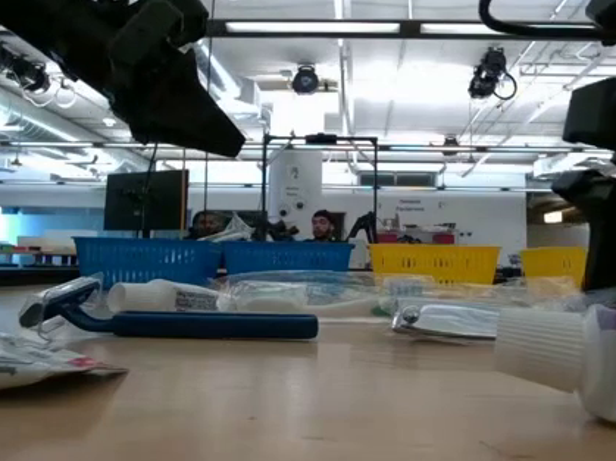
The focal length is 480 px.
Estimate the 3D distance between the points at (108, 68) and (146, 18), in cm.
4.0
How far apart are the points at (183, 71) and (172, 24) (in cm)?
5.1
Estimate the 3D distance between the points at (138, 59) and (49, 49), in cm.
11.0
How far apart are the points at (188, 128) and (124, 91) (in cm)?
5.5
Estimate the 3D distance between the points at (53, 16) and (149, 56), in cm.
10.6
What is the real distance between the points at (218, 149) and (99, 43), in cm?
11.7
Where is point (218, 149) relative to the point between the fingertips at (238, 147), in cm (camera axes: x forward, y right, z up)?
0.9, -2.0, 0.0
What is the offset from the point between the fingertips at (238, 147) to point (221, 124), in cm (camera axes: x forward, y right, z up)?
-2.8, -0.7, 1.5
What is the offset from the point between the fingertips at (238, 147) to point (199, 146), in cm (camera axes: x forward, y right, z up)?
0.5, -3.5, 0.2
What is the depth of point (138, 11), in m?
0.301
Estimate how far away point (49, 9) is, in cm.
34.1
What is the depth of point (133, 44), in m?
0.296
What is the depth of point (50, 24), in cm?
34.4
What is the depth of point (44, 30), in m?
0.344
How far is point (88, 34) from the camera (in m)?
0.348
